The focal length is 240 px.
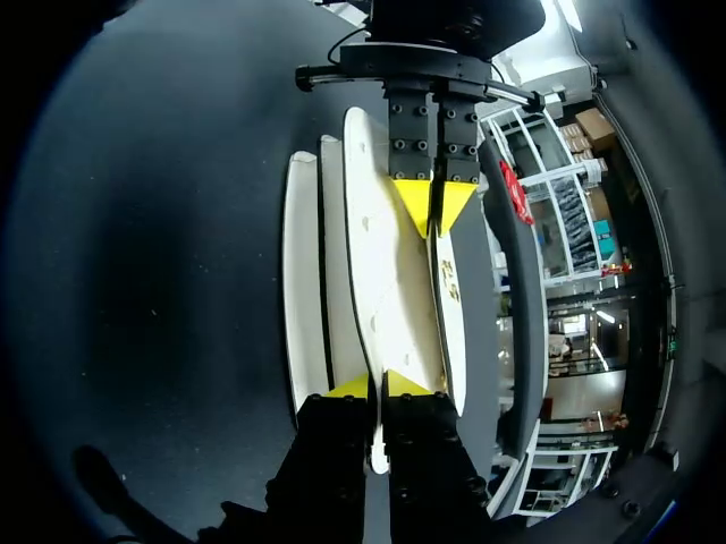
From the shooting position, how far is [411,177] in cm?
12.4

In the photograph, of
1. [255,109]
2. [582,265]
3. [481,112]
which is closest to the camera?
[255,109]

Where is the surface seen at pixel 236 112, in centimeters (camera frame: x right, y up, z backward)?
(-10.1, 12.1, -11.9)

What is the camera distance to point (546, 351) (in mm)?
1366

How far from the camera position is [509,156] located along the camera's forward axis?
2556 millimetres

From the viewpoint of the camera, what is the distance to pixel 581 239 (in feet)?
5.893

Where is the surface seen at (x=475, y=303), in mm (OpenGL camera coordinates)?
(156, -34, -355)

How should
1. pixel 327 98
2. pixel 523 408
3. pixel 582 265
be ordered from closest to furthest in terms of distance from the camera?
pixel 327 98 < pixel 523 408 < pixel 582 265

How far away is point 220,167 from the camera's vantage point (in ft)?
0.368

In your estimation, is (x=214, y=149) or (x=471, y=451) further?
(x=471, y=451)

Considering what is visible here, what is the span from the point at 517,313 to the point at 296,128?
95.3cm

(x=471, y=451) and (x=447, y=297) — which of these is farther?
(x=471, y=451)

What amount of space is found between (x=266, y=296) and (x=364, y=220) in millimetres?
71

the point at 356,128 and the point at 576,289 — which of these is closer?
the point at 356,128

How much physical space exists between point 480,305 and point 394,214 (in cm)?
28.9

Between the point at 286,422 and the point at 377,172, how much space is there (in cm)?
15.9

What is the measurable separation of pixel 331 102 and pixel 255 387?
0.253m

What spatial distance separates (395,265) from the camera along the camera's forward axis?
136mm

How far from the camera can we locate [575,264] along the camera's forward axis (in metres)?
1.847

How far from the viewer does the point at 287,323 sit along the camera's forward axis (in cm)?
13.2

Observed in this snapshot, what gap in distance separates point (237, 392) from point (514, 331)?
97.9 cm

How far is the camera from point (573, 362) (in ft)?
10.698

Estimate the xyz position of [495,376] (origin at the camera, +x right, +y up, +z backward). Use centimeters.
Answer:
(22.9, -18.4, -39.9)
